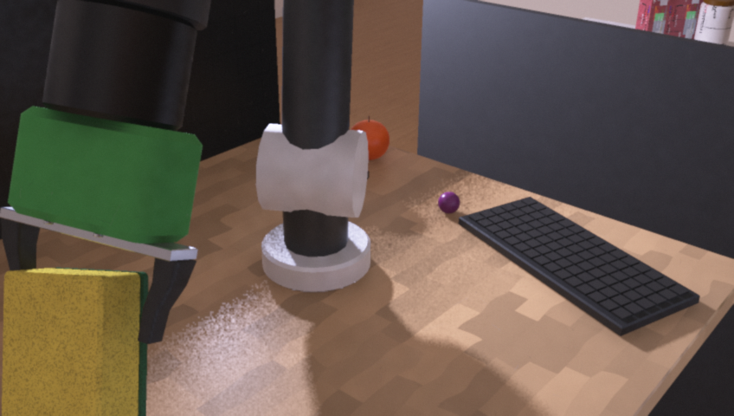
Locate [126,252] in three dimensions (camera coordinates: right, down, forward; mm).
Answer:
(-315, 58, 1036)

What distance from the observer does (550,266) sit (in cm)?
98.1

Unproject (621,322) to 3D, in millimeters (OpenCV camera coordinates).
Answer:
(283, 128, 882)

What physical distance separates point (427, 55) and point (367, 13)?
4244 millimetres

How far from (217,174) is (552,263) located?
0.55m

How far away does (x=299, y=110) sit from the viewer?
896 millimetres

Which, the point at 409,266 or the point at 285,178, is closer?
the point at 285,178

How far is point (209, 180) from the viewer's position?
123.2 centimetres

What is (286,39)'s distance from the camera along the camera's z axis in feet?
2.92

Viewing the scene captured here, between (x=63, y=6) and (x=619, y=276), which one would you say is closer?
(x=63, y=6)

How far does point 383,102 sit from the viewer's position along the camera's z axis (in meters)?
4.10

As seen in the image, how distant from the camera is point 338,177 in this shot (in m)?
0.90

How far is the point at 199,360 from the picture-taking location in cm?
83.9

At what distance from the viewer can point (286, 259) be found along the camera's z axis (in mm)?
956

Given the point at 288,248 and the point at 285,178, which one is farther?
the point at 288,248

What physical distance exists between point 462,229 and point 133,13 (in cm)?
76.5

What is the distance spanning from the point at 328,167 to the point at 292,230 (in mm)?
105

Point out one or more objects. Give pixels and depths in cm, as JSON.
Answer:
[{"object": "ball", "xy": [448, 202], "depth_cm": 112.0}]
